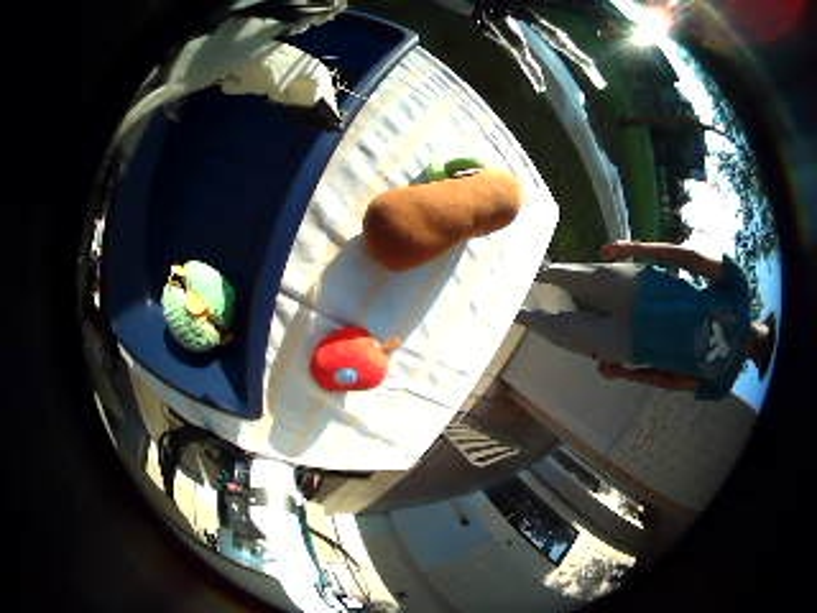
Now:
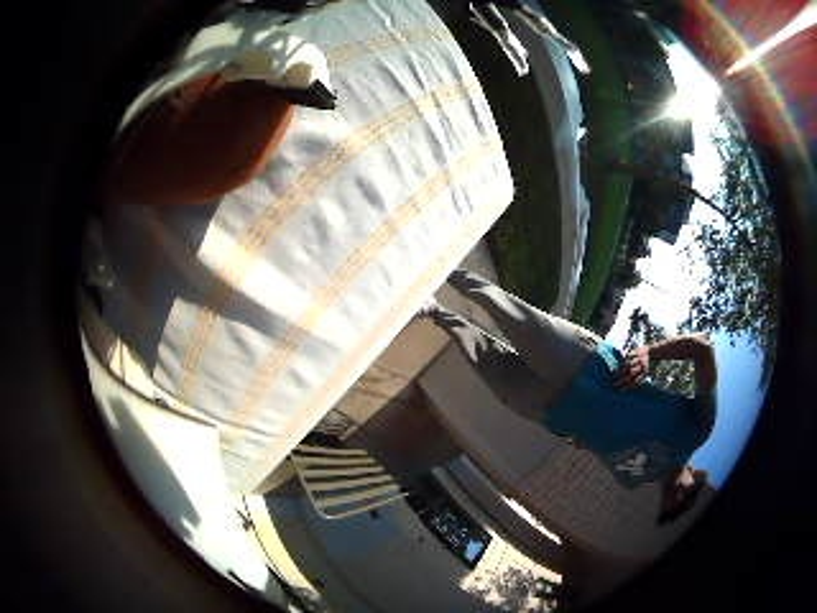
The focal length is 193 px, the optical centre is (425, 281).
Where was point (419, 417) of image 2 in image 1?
[505, 413]
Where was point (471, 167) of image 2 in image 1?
[538, 207]
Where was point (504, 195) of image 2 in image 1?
[554, 212]
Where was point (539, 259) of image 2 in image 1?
[587, 236]
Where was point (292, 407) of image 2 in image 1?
[483, 346]
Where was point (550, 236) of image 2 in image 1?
[590, 212]
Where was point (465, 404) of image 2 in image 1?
[550, 386]
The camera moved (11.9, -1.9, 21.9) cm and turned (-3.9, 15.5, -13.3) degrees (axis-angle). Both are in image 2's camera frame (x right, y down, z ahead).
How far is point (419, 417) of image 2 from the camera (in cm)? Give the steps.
In image 1: (505, 413)
Lens distortion: too large to triangulate
Depth by eye ≈ 198.8 cm
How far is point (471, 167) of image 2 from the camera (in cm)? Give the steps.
In image 1: (538, 207)
Lens distortion: too large to triangulate
Depth by eye ≈ 17.0 cm
